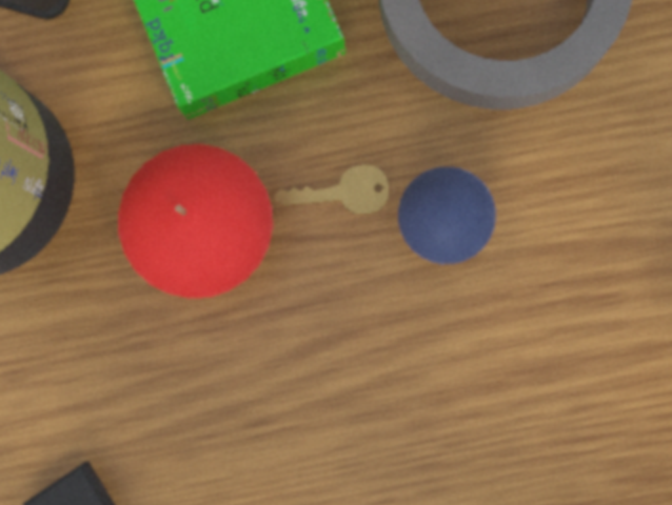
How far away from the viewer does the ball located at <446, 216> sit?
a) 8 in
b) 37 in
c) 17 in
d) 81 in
c
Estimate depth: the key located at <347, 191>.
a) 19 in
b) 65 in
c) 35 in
a
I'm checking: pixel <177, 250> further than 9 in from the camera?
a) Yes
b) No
a
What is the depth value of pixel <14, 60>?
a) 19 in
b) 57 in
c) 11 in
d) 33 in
a
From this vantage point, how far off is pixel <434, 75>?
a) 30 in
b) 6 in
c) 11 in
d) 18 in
d
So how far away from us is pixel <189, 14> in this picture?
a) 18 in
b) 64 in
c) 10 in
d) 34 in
a
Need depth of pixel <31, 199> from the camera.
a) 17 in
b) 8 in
a
